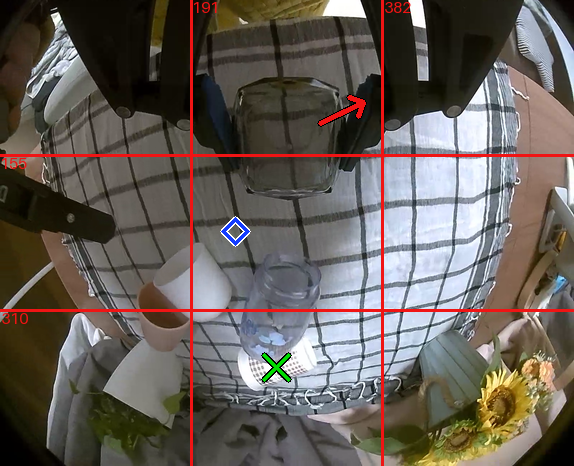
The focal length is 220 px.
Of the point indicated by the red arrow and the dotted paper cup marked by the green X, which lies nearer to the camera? Of the point indicated by the red arrow and the dotted paper cup marked by the green X, the shallower in depth is the point indicated by the red arrow.
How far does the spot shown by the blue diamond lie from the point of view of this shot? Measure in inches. The distance from the camera to the spot shown by the blue diamond is 7.9 inches.
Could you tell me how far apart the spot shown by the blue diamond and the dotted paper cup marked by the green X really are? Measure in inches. Measured in 3D, the distance from the spot shown by the blue diamond to the dotted paper cup marked by the green X is 6.8 inches.
